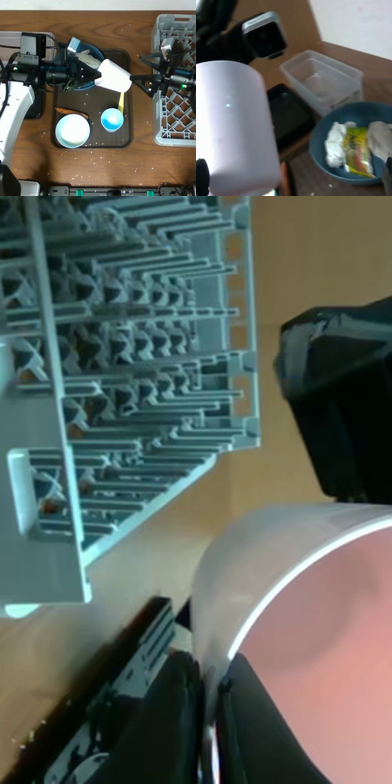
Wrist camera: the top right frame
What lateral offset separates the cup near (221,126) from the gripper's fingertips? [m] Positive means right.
-0.045

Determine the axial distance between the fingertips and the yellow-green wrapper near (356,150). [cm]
24.6

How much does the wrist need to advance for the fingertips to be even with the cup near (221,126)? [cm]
3.2

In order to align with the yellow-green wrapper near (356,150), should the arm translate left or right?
right

